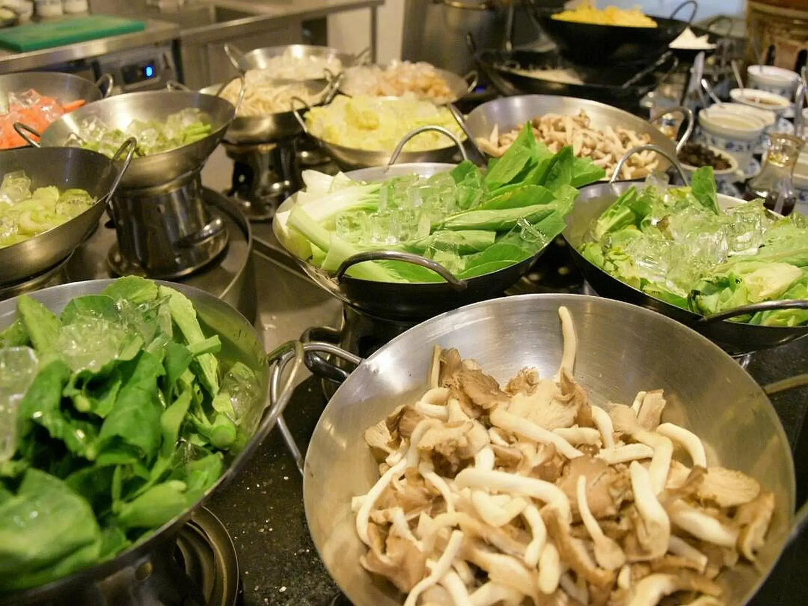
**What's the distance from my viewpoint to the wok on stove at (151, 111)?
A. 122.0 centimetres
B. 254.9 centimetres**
A

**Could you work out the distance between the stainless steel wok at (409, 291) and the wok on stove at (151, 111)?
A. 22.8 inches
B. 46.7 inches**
A

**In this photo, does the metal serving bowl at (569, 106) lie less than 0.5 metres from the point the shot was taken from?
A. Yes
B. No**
B

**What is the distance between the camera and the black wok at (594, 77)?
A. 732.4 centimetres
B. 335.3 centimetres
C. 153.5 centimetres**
C

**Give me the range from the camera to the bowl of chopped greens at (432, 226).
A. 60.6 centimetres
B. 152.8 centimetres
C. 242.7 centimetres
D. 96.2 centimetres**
D

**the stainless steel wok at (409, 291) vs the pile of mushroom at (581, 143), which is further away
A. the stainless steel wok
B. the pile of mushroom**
B

